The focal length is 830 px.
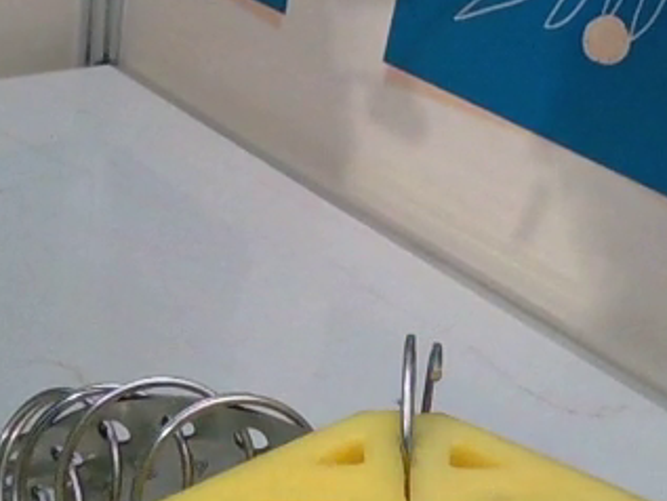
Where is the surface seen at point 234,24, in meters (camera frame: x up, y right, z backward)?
(0.226, -0.098, -0.816)

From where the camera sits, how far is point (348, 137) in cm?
75.3

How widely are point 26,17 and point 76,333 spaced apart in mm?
501

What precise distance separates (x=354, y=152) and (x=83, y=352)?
324 mm

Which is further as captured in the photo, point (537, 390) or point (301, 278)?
point (301, 278)

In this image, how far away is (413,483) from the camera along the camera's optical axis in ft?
0.251

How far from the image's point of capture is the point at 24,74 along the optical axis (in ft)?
3.049

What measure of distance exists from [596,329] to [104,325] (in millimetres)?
358

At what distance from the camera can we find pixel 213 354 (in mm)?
541

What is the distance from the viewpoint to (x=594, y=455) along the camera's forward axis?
1.698ft

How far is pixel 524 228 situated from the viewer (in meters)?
0.650

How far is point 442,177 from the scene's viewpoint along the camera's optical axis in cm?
69.2

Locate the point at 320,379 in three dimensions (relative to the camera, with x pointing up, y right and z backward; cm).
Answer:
(-8.0, -0.7, -53.8)

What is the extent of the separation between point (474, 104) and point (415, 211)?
0.117 m

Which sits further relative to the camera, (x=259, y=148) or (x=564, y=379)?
(x=259, y=148)

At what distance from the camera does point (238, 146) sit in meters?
0.813

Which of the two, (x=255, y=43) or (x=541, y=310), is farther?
(x=255, y=43)
